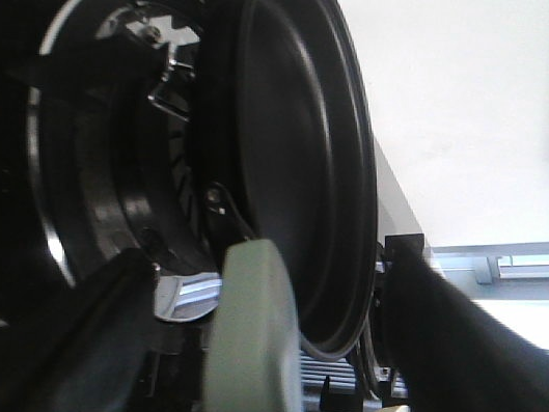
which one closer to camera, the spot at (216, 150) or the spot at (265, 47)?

the spot at (216, 150)

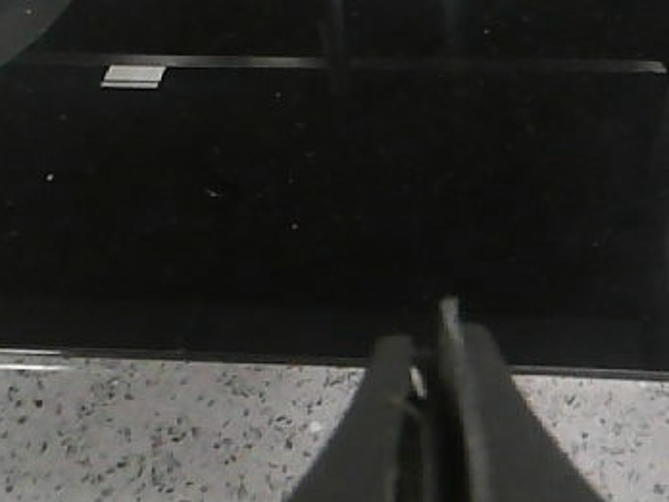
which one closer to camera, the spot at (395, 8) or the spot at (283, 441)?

the spot at (283, 441)

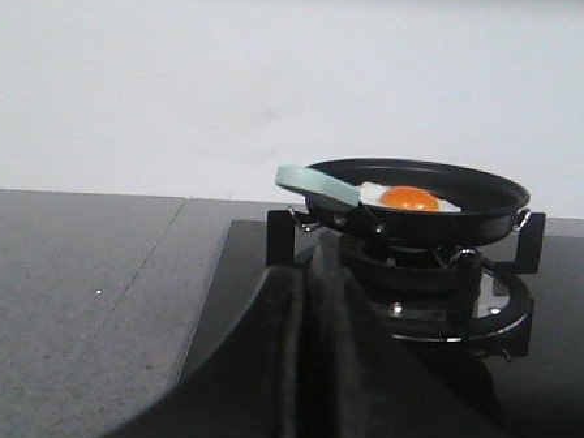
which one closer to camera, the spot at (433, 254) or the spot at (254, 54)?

the spot at (433, 254)

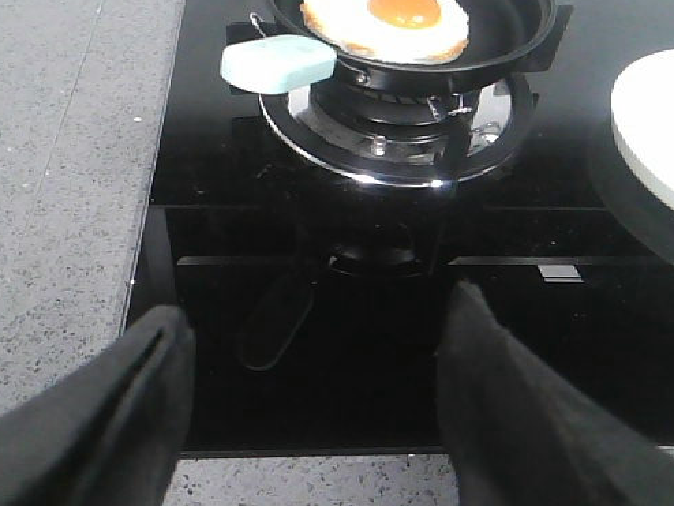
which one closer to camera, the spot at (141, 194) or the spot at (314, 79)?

the spot at (314, 79)

